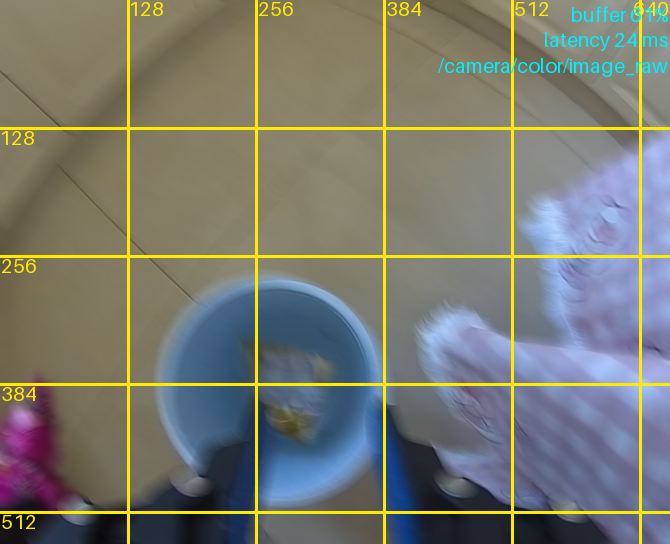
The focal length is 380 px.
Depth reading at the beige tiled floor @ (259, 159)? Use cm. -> 72.5
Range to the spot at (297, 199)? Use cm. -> 70.2
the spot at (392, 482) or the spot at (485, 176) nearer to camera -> spot at (392, 482)
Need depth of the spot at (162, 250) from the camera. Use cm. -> 68.3
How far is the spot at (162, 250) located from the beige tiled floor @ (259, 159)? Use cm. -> 25.8
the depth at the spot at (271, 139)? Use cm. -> 73.6
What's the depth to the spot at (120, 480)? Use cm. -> 57.5
